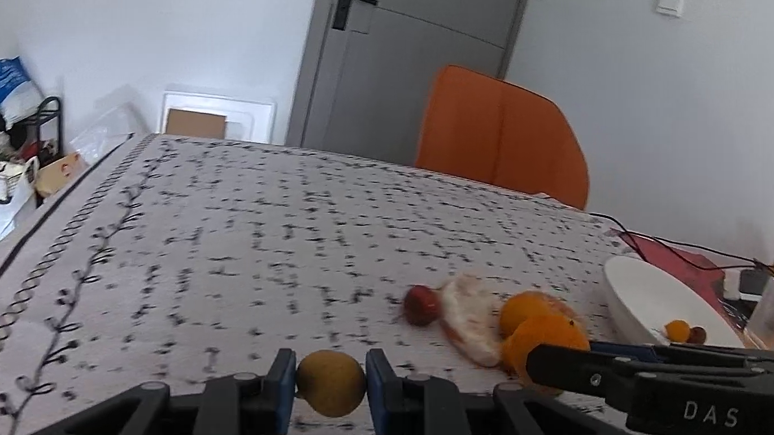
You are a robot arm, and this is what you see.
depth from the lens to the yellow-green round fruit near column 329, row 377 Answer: About 0.129 meters.
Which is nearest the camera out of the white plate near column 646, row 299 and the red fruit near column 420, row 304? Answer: The red fruit.
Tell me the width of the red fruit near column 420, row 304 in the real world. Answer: About 0.023 meters.
